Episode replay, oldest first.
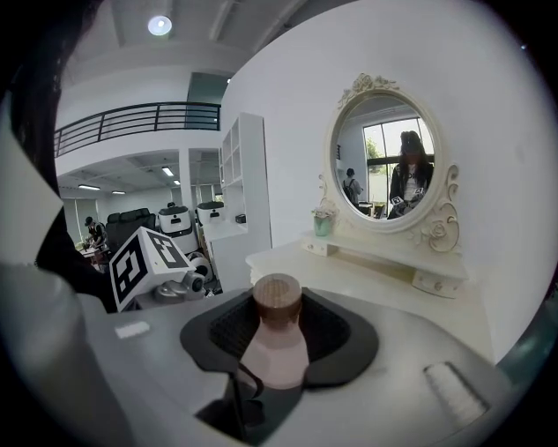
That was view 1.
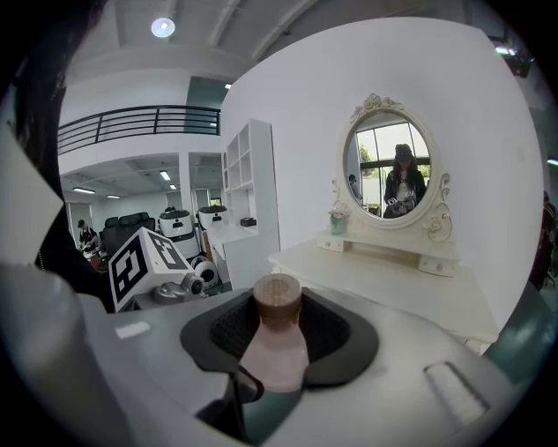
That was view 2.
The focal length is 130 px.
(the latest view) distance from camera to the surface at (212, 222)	2197 millimetres
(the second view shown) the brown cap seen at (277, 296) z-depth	90 millimetres
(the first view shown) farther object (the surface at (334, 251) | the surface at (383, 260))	The surface at (334, 251)
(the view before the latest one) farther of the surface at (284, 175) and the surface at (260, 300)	The surface at (284, 175)
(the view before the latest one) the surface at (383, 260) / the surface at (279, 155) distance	1012 millimetres
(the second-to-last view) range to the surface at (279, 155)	1028 millimetres
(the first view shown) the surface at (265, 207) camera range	1290 millimetres
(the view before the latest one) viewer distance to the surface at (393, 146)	399 millimetres
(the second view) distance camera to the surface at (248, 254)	1223 millimetres
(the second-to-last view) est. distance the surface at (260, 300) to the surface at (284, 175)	1035 millimetres
